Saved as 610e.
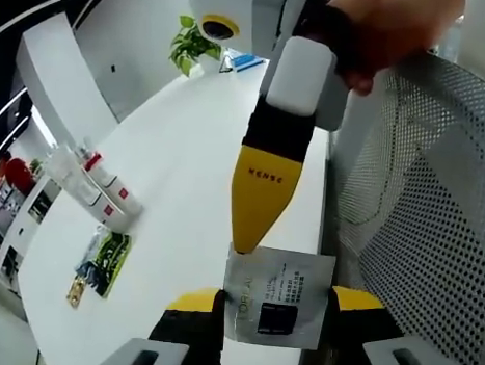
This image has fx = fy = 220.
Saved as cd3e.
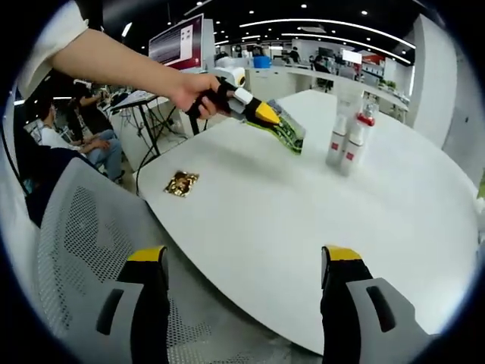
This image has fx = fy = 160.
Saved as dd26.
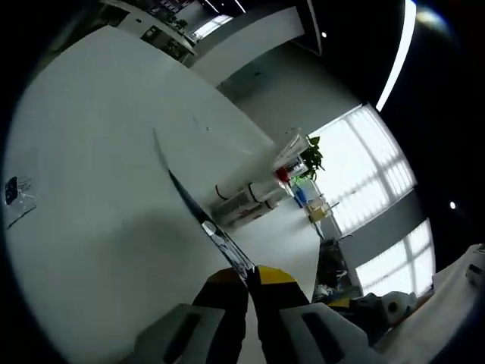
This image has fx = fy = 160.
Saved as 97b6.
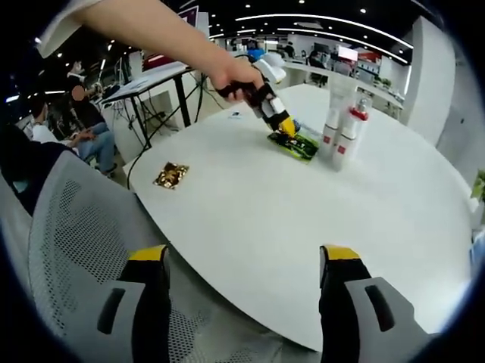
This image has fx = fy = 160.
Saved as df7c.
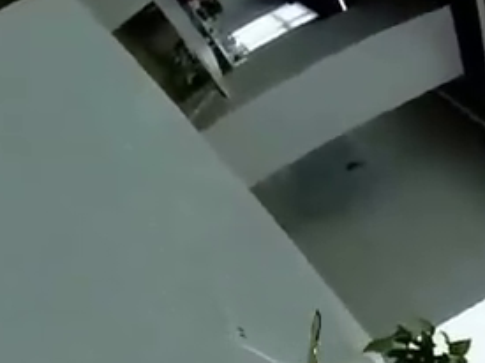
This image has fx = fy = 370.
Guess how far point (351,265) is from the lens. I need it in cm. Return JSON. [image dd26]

{"estimate_cm": 203.5}

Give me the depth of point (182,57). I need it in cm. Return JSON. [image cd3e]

{"estimate_cm": 43.5}

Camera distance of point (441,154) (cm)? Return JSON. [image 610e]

{"estimate_cm": 10.2}

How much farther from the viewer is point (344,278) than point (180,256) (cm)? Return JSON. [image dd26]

{"estimate_cm": 150.8}

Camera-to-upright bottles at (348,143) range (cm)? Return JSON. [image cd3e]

{"estimate_cm": 25.5}

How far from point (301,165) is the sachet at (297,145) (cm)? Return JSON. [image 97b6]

{"estimate_cm": 6.2}

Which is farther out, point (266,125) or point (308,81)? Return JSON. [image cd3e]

{"estimate": "point (308,81)"}

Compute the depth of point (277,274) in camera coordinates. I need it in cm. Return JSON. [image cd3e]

{"estimate_cm": 18.0}

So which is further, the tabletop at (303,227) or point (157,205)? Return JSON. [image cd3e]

{"estimate": "point (157,205)"}

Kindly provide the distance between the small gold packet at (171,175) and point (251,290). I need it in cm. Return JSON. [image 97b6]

{"estimate_cm": 25.8}

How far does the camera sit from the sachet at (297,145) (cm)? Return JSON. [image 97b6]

{"estimate_cm": 35.4}

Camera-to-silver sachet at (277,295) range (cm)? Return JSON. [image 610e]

{"estimate_cm": 10.2}

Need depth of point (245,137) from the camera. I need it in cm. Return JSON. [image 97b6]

{"estimate_cm": 39.6}

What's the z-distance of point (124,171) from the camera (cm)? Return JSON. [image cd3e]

{"estimate_cm": 148.7}

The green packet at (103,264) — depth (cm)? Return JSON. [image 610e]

{"estimate_cm": 29.3}

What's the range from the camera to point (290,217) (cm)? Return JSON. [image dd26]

{"estimate_cm": 63.5}

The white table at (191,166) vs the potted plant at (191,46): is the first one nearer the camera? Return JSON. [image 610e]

{"estimate": true}

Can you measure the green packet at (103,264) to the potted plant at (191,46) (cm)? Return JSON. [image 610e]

{"estimate_cm": 102.3}

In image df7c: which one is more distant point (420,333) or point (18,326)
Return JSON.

{"estimate": "point (420,333)"}

